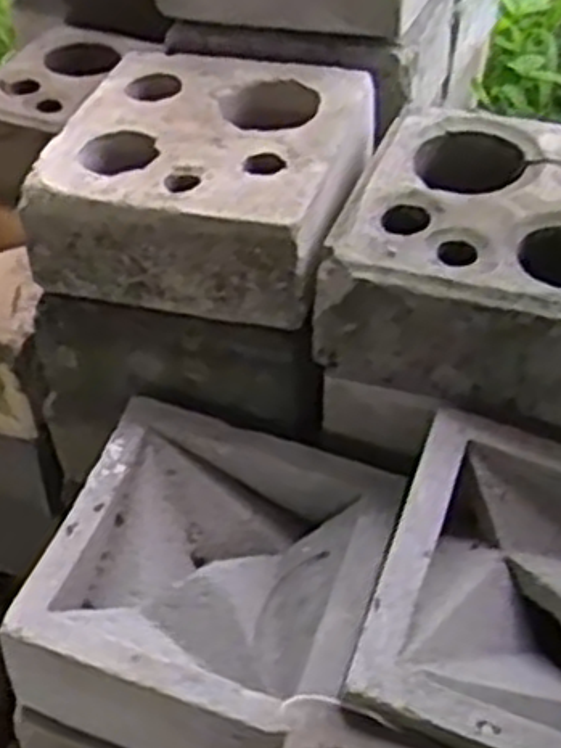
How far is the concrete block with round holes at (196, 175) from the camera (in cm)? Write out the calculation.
Opposite edges: (21, 186), (352, 186)
Physical span ≈ 24.0 cm
Apparent span = 352 − 21 = 331 px
Focal length ≈ 1060 px
Distance from the camera = focal length × physical span / apparent span = 1060 × 24.0 / 331 = 76.9 cm
